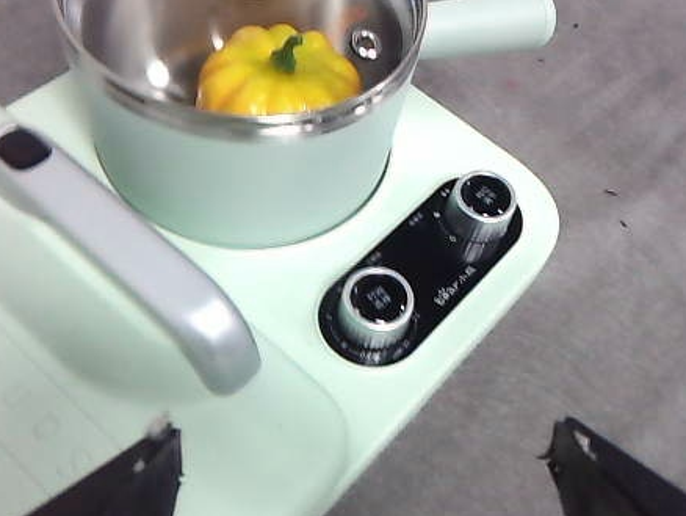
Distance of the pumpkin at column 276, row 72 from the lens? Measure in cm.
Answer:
33.1
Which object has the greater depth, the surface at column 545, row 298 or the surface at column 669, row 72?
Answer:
surface at column 669, row 72
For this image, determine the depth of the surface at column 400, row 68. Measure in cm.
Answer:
29.5
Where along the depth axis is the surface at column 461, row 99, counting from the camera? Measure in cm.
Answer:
49.6
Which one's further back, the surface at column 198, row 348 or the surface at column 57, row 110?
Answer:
surface at column 57, row 110
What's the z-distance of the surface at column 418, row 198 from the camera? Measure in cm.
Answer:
37.7
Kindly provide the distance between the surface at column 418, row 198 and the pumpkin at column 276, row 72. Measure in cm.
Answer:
10.0
